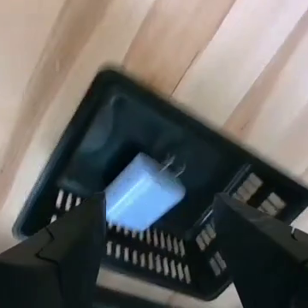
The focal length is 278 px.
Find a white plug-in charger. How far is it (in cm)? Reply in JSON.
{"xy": [137, 190], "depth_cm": 18.1}
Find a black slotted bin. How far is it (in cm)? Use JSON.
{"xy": [115, 85], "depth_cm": 15.6}
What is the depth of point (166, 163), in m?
0.198
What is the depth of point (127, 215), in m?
0.191
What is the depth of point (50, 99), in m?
0.178
